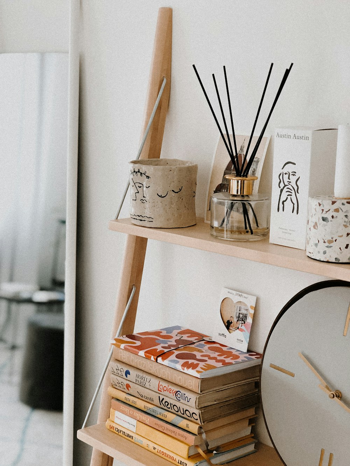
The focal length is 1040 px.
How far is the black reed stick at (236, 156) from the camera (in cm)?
154.9
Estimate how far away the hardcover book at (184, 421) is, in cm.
160.6
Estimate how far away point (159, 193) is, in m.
1.607
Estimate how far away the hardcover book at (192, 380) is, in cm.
159.1
